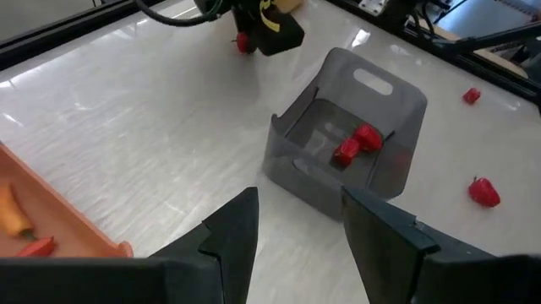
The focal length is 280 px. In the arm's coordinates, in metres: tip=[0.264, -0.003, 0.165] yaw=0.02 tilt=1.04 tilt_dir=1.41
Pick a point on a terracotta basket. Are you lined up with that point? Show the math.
Terracotta basket: pixel (59, 222)
Spot straight below the gripper: (229, 292)
Offset right in the picture ≈ -0.149 m
Offset up in the picture ≈ 0.044 m
Picture right, in the arm's axes = (cos(yaw), sin(yaw)) = (cos(0.02), sin(0.02)) = (1.000, 0.020)
Picture up, in the arm's axes = (-sin(yaw), cos(yaw)) = (-0.020, 1.000)
Move = offset right × picture right + offset up × picture up = -0.149 × (1.000, 0.020) + 0.044 × (-0.020, 1.000) = (-0.150, 0.041) m
Target = tip + move = (0.264, -0.003) + (-0.150, 0.041) = (0.114, 0.038) m
Distance to move = √((-0.150)² + 0.041²) = 0.156 m
Lined up (within 0.02 m)? 0.156 ≥ 0.02, so no
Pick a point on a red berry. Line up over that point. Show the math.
Red berry: pixel (347, 151)
Spot straight below the gripper: (229, 292)
Offset right in the picture ≈ 0.126 m
Offset up in the picture ≈ 0.161 m
Picture right, in the arm's axes = (cos(yaw), sin(yaw)) = (cos(0.02), sin(0.02)) = (1.000, 0.020)
Picture up, in the arm's axes = (-sin(yaw), cos(yaw)) = (-0.020, 1.000)
Move = offset right × picture right + offset up × picture up = 0.126 × (1.000, 0.020) + 0.161 × (-0.020, 1.000) = (0.123, 0.164) m
Target = tip + move = (0.264, -0.003) + (0.123, 0.164) = (0.387, 0.161) m
Distance to move = √(0.123² + 0.164²) = 0.205 m
Lined up before the move (within 0.02 m)? 0.205 ≥ 0.02, so no
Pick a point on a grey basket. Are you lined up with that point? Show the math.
Grey basket: pixel (336, 104)
Spot straight below the gripper: (229, 292)
Offset right in the picture ≈ 0.134 m
Offset up in the picture ≈ 0.261 m
Picture right, in the arm's axes = (cos(yaw), sin(yaw)) = (cos(0.02), sin(0.02)) = (1.000, 0.020)
Picture up, in the arm's axes = (-sin(yaw), cos(yaw)) = (-0.020, 1.000)
Move = offset right × picture right + offset up × picture up = 0.134 × (1.000, 0.020) + 0.261 × (-0.020, 1.000) = (0.129, 0.264) m
Target = tip + move = (0.264, -0.003) + (0.129, 0.264) = (0.393, 0.261) m
Distance to move = √(0.129² + 0.264²) = 0.294 m
Lined up (within 0.02 m)? 0.294 ≥ 0.02, so no
